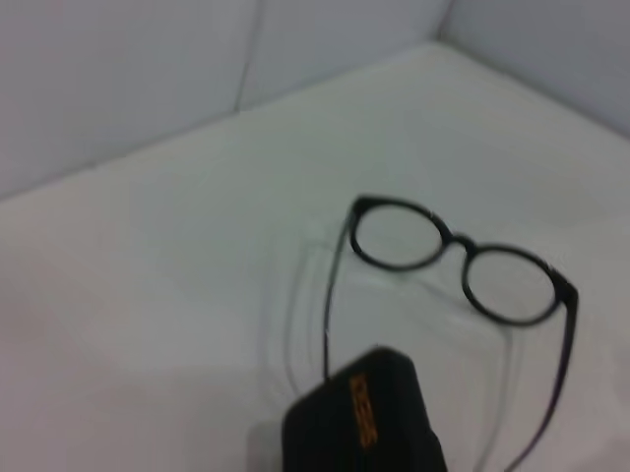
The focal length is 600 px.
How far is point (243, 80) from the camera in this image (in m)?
0.456

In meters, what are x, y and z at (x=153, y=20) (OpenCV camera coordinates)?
(-0.090, -0.127, 0.349)

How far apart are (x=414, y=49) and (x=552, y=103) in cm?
16.5

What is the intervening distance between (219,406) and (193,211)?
5.42 inches

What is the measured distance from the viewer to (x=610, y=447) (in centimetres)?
33.0

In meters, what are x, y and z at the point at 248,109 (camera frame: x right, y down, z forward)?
(-0.048, -0.104, 0.481)

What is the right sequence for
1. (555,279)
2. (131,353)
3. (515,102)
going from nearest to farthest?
1. (131,353)
2. (555,279)
3. (515,102)

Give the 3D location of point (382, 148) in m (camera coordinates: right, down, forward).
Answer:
(0.061, -0.075, 0.497)

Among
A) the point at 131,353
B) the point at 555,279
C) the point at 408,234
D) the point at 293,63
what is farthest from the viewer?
the point at 293,63

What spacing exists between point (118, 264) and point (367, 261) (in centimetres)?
15.4

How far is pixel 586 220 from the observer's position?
504 millimetres

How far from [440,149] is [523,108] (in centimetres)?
17.5

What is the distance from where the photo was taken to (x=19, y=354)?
0.275 metres

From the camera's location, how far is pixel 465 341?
1.183 feet

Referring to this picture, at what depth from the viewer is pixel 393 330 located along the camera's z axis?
1.150 feet

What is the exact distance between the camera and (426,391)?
32.4cm

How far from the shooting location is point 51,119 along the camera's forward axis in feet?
1.095

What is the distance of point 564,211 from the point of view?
0.505m

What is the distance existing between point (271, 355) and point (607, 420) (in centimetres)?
19.7

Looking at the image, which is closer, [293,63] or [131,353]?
[131,353]

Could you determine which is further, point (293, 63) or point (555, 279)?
point (293, 63)

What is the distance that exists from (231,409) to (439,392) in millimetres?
115
